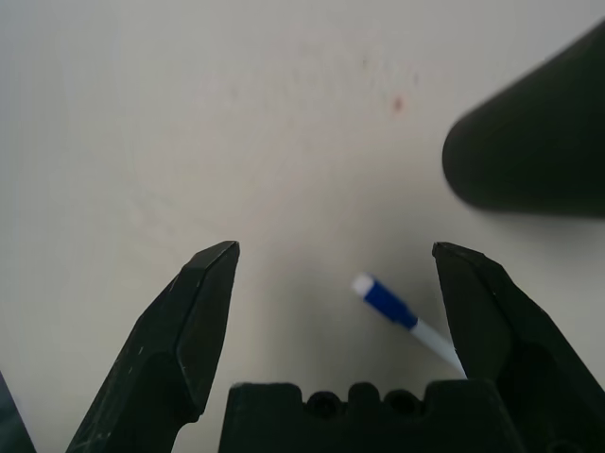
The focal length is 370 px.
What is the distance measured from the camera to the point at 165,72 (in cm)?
19.1

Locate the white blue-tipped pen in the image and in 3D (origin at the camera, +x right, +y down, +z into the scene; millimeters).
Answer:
[403, 319], at (58, 54, 210)

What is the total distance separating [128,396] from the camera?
0.213 ft

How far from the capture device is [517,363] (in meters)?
0.079

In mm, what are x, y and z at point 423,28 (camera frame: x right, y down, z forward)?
(67, -108, 204)

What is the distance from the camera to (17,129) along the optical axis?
18.5 centimetres

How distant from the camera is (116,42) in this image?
0.188 m

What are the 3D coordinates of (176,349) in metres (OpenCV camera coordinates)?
(-0.026, 0.026, 0.075)

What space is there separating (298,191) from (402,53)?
0.095 m

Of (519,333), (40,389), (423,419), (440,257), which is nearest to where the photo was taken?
(423,419)

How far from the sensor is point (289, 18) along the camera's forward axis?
0.196m

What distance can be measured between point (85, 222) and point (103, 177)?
0.025 metres

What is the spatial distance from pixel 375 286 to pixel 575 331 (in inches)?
5.01

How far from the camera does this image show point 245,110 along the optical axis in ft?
0.644

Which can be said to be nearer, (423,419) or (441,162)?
(423,419)

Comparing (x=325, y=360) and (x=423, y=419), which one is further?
(x=325, y=360)

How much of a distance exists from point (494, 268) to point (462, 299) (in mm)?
12

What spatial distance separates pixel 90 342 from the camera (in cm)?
19.3
